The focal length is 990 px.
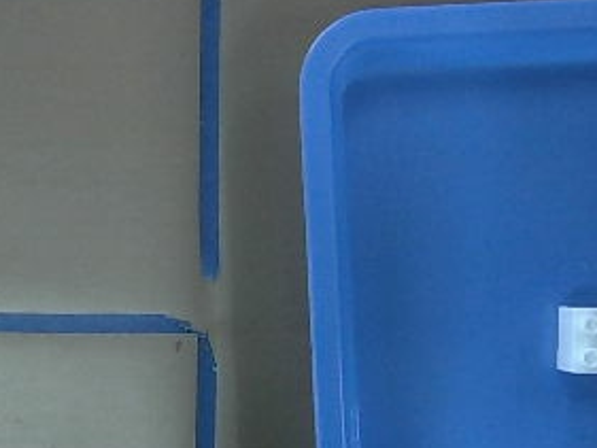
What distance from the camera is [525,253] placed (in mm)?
519

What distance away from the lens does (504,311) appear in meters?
0.516

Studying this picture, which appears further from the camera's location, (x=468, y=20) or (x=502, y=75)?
(x=502, y=75)

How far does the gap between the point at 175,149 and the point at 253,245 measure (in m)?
0.063

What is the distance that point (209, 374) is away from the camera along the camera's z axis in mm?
499

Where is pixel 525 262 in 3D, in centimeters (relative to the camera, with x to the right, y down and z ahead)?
(11.4, 2.0, 51.9)

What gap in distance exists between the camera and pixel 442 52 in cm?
50.5

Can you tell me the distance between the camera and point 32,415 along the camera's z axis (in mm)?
487

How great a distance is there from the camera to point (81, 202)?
1.632 ft

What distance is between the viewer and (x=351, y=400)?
1.647 ft

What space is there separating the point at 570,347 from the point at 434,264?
7.6 cm

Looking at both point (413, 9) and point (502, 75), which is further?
point (502, 75)

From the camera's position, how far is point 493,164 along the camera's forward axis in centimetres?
52.0

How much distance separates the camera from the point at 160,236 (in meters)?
0.501

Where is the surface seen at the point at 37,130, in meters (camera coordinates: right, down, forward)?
(-0.134, -0.048, 0.497)

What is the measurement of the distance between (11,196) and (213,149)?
4.19 inches

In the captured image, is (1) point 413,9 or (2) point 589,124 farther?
(2) point 589,124

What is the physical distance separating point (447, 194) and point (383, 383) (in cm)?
10.1

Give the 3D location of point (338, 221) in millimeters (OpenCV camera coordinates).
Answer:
(19, -1, 480)

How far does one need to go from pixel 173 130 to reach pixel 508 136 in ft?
0.557
